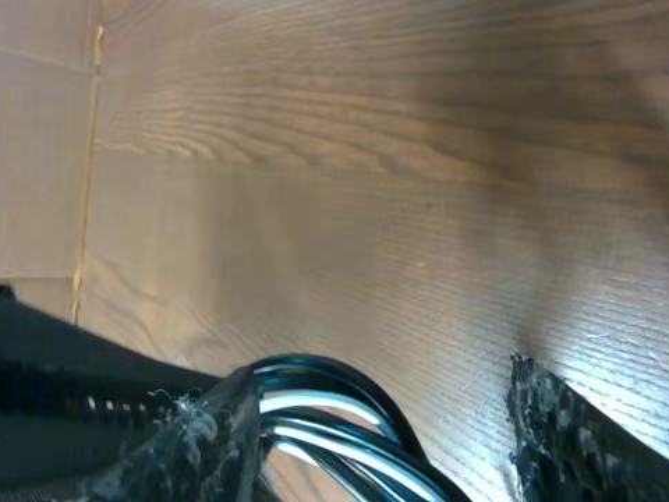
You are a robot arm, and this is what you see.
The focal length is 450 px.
Check the photo: how much farther is point (39, 59) than point (640, 303)? Give it in mm.
628
From the camera's viewpoint, is point (484, 403) closer in than point (183, 147)? Yes or no?
Yes.
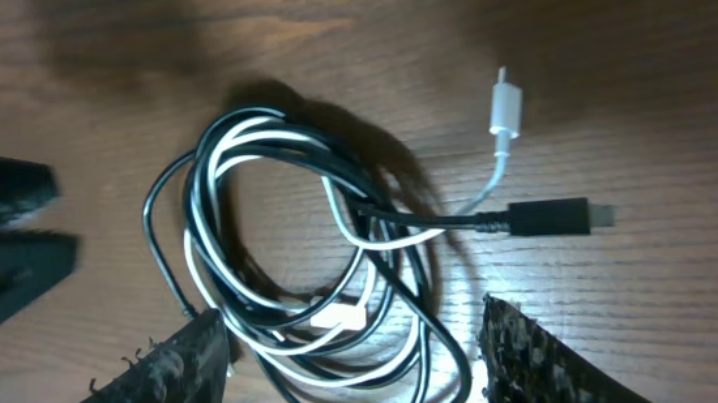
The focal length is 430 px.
From the camera's viewpoint, is point (206, 270) closer in than point (54, 316)? Yes or no?
Yes.
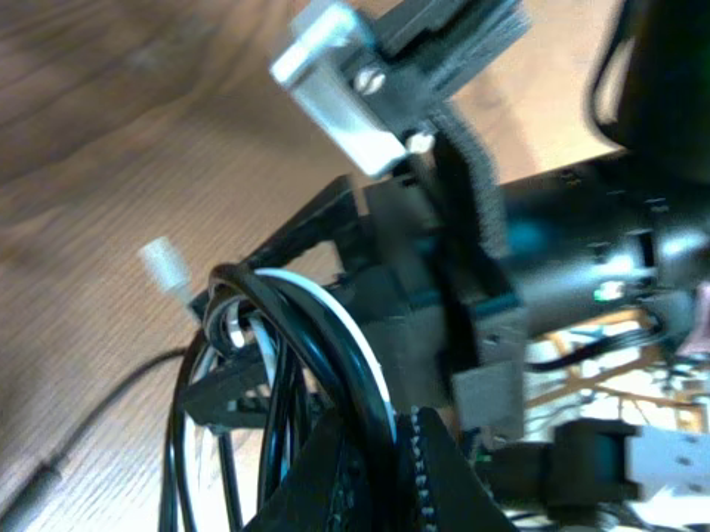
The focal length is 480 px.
From the camera's viewpoint, is point (383, 288) closer in than point (68, 198)? Yes or no?
Yes.
